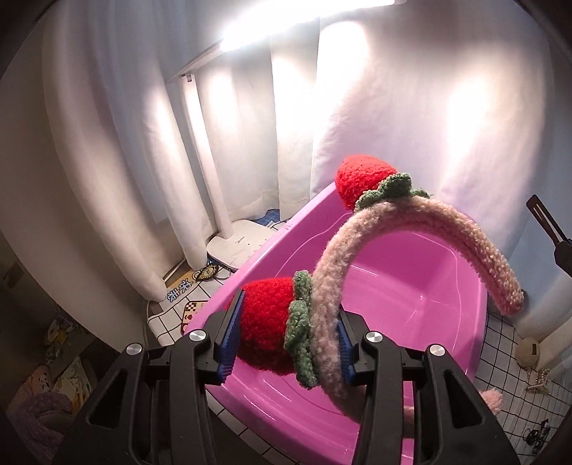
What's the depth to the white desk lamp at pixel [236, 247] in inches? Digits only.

19.2

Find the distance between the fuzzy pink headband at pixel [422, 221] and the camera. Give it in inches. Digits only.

4.8

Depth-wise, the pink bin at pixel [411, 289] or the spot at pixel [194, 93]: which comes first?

spot at pixel [194, 93]

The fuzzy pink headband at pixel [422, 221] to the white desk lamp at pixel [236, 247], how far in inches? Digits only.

16.5

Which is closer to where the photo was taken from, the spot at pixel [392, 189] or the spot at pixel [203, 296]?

spot at pixel [392, 189]

